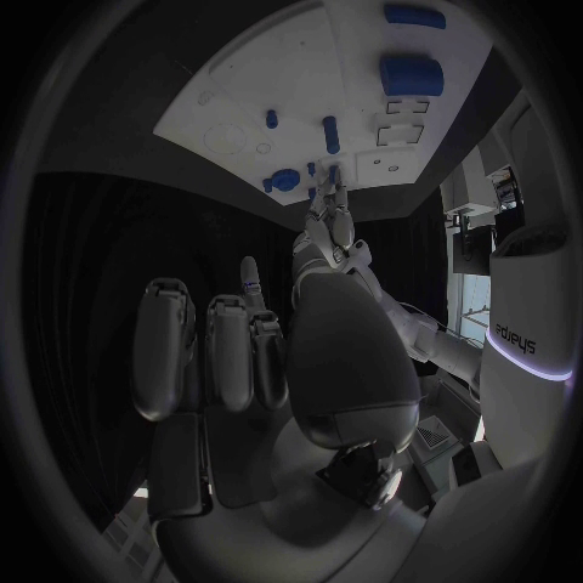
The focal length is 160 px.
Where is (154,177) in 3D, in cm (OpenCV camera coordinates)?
(-25.4, -17.3, 22.3)

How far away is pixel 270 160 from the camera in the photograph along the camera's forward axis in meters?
0.26

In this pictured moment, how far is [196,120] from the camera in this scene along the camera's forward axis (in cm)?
14.3

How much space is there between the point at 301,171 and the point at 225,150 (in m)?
0.16

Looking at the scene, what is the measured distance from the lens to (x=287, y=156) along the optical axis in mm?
251

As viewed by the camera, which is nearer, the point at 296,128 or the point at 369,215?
the point at 296,128

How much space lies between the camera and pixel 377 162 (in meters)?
0.25

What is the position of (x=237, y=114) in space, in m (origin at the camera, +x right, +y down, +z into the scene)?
(-0.062, -0.175, 0.152)

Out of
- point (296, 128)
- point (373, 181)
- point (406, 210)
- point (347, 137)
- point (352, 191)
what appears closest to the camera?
point (296, 128)

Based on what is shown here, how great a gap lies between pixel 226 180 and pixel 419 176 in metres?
0.46

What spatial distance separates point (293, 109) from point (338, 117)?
58mm

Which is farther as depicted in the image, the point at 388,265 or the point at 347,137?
the point at 388,265

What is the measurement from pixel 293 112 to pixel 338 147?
0.06 m

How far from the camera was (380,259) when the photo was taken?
1.15 metres

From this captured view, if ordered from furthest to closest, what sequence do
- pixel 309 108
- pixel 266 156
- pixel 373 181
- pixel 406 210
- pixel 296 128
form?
pixel 406 210 → pixel 373 181 → pixel 266 156 → pixel 296 128 → pixel 309 108

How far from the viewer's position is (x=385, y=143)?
180 mm

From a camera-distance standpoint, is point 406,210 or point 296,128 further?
point 406,210

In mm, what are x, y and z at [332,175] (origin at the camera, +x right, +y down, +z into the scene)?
(87, -179, 281)

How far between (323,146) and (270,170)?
114 millimetres

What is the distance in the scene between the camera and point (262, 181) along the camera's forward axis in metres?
0.33

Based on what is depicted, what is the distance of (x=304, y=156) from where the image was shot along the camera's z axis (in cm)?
25.4

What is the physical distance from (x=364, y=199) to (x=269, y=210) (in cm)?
31.9

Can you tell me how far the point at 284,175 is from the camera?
29.5 cm
